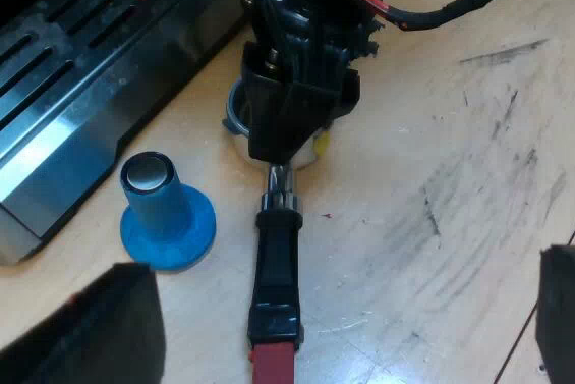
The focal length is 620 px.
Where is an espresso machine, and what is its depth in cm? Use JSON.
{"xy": [80, 55], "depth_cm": 33.4}
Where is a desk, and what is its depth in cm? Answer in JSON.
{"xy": [489, 107], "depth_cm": 40.4}
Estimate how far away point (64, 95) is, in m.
0.32
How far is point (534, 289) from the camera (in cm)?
34.5
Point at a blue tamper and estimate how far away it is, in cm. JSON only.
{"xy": [164, 209], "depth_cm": 29.8}
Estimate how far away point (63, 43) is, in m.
0.34
